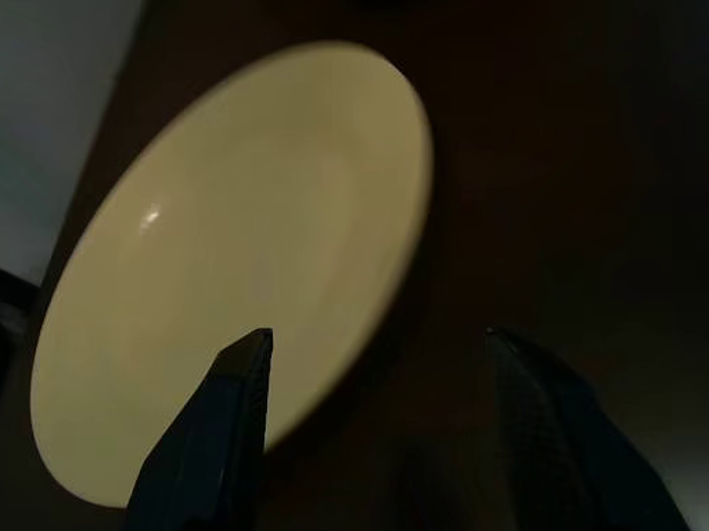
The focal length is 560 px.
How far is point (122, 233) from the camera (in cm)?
30.1
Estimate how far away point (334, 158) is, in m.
0.227
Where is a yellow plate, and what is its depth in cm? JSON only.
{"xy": [272, 210], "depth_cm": 24.0}
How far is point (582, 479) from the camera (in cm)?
6.9
